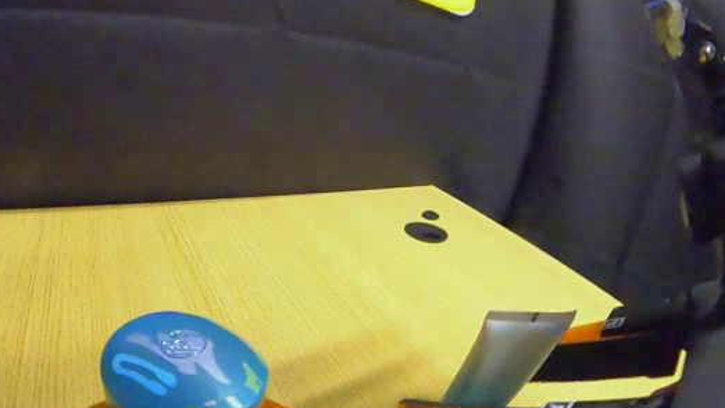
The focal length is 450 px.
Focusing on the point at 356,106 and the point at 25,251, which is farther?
the point at 356,106

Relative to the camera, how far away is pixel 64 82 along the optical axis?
1.099ft

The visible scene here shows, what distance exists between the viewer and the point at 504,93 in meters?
0.687

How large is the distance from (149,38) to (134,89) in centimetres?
6.1

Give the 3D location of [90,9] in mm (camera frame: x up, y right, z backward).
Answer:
(202, -224, -310)

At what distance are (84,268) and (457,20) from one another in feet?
1.841

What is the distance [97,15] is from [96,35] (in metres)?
0.021

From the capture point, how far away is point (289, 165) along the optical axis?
533mm

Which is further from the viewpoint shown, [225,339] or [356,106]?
[356,106]

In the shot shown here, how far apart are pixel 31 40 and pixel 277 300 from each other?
0.344 m

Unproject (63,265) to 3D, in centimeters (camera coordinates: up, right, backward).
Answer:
(-6.5, -25.6, -32.6)

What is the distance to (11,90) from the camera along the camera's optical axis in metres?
0.308

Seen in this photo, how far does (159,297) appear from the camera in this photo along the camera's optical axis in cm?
32.7

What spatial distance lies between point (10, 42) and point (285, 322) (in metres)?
0.369

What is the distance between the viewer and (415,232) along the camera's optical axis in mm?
552

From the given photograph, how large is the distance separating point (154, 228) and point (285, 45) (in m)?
0.259

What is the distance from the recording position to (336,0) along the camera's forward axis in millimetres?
445

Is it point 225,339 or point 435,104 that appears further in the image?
point 435,104

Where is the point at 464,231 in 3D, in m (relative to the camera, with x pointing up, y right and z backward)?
(-0.040, 0.139, -0.589)

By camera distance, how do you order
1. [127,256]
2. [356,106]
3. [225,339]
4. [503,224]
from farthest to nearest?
[503,224]
[356,106]
[127,256]
[225,339]

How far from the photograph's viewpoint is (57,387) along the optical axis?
0.212m

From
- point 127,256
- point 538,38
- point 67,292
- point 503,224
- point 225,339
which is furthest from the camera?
point 503,224

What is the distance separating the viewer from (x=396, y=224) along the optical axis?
56.1 centimetres
